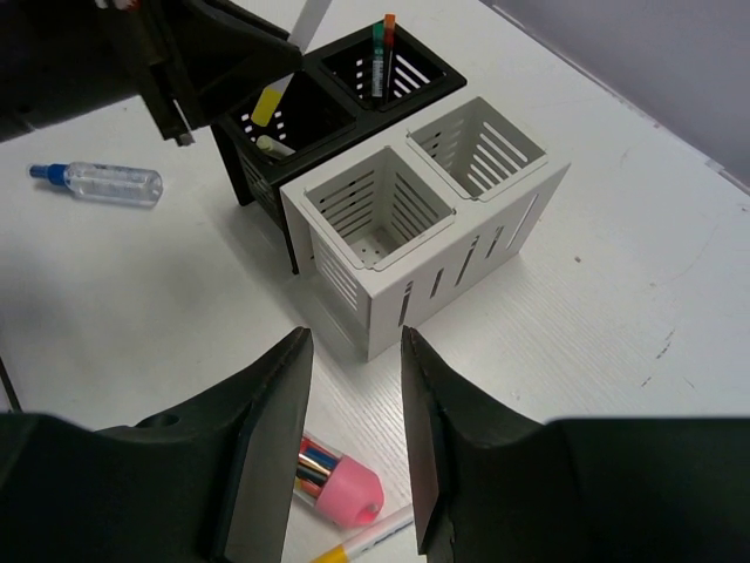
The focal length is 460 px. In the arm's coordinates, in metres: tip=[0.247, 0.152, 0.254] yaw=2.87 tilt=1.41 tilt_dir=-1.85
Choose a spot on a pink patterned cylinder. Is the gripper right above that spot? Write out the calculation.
Pink patterned cylinder: pixel (339, 489)
Spot straight below the gripper: (357, 461)
Error right in the picture ≈ -0.012 m
Error up in the picture ≈ -0.024 m
Picture right, in the arm's axes = (cos(yaw), sin(yaw)) = (cos(2.87), sin(2.87)) = (-0.963, 0.268)
Picture up, in the arm's axes = (-sin(yaw), cos(yaw)) = (-0.268, -0.963)
Move = error right · picture right + error up · picture up = -0.012 · (-0.963, 0.268) + (-0.024) · (-0.268, -0.963) = (0.018, 0.020) m
Target = tip + move = (0.247, 0.152) + (0.018, 0.020) = (0.265, 0.172) m
Distance to move = √(0.018² + 0.020²) = 0.027 m
Lined up (within 0.02 m)? 0.027 ≥ 0.02, so no
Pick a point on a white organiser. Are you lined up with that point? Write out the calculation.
White organiser: pixel (469, 264)
Spot straight below the gripper: (357, 461)
Error right in the picture ≈ 0.086 m
Error up in the picture ≈ 0.140 m
Picture right, in the arm's axes = (cos(yaw), sin(yaw)) = (cos(2.87), sin(2.87)) = (-0.963, 0.268)
Picture up, in the arm's axes = (-sin(yaw), cos(yaw)) = (-0.268, -0.963)
Move = error right · picture right + error up · picture up = 0.086 · (-0.963, 0.268) + 0.140 · (-0.268, -0.963) = (-0.120, -0.112) m
Target = tip + move = (0.247, 0.152) + (-0.120, -0.112) = (0.127, 0.040) m
Distance to move = √((-0.120)² + (-0.112)²) = 0.164 m
Lined up (within 0.02 m)? 0.164 ≥ 0.02, so no
